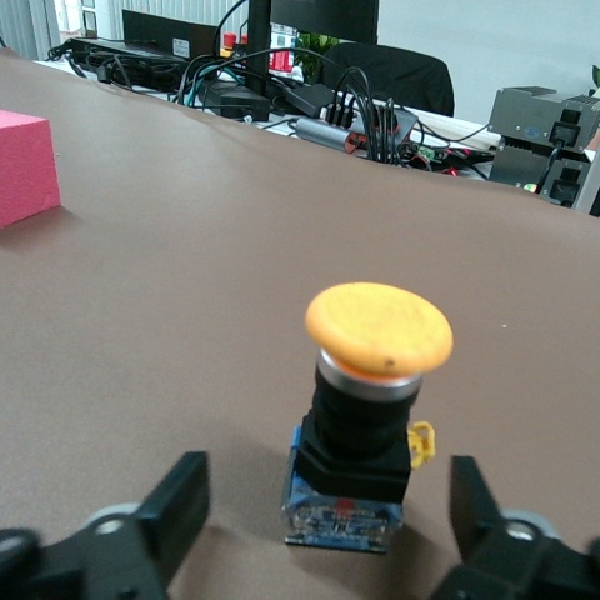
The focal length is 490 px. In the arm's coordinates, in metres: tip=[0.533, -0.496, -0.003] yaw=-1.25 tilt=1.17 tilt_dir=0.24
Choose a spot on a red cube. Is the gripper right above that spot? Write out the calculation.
Red cube: at (8, 184)
Where the gripper would land: (329, 488)
Offset right in the image ≈ -0.211 m
Offset up in the image ≈ 0.182 m
Image right, in the arm's axes = (cos(yaw), sin(yaw)) = (cos(-1.25), sin(-1.25)) = (0.315, -0.949)
Image up, in the arm's axes = (-sin(yaw), cos(yaw)) = (0.949, 0.315)
Move = offset right × image right + offset up × image up = -0.211 × (0.315, -0.949) + 0.182 × (0.949, 0.315) = (0.106, 0.258) m
Goal = tip + move = (0.533, -0.496) + (0.106, 0.258) = (0.639, -0.238) m
Length of the move = √(0.106² + 0.258²) = 0.279 m
Lined up (within 0.02 m)? 0.279 ≥ 0.02, so no
